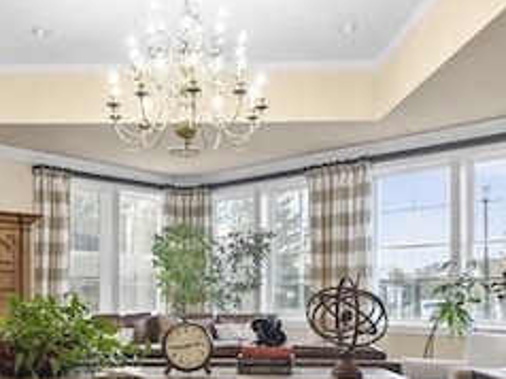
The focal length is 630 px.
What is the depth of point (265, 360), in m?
2.809
